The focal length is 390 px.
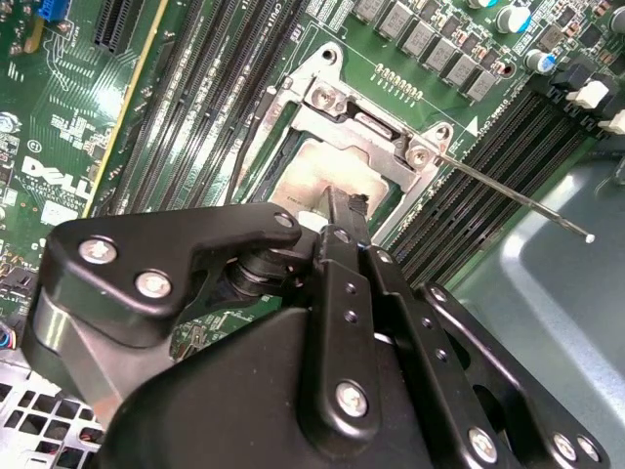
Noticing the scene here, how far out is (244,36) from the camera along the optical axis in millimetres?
135

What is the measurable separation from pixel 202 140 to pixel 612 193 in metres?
0.17

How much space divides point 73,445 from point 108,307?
0.23 meters

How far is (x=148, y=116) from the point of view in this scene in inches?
5.70

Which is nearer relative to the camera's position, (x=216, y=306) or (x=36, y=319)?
(x=36, y=319)

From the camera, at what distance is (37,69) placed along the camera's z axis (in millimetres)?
137

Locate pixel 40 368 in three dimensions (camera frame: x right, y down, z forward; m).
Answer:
(-0.053, 0.027, 0.075)

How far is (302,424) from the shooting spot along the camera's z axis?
2.44 inches

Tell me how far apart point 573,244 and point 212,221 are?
15.3 cm

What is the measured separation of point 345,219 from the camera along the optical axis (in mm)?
140

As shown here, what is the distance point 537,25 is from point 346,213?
0.321 ft

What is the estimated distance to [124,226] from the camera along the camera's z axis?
7.8 centimetres

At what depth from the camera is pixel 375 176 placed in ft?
0.52

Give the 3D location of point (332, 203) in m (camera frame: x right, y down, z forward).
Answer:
(0.008, -0.011, 0.148)

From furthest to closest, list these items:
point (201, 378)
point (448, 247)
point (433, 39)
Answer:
point (448, 247), point (433, 39), point (201, 378)

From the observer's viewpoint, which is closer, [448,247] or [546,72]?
[546,72]

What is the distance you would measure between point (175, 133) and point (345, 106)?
6.7 cm

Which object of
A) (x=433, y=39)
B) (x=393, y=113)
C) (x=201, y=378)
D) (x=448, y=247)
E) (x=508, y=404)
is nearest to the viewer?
(x=201, y=378)

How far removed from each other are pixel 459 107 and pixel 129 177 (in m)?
0.14

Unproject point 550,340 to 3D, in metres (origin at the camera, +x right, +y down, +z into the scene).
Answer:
(0.094, 0.042, 0.150)

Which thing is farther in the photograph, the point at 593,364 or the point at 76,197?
the point at 76,197

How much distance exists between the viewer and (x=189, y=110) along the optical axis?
146mm

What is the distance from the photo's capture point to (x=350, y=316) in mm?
85
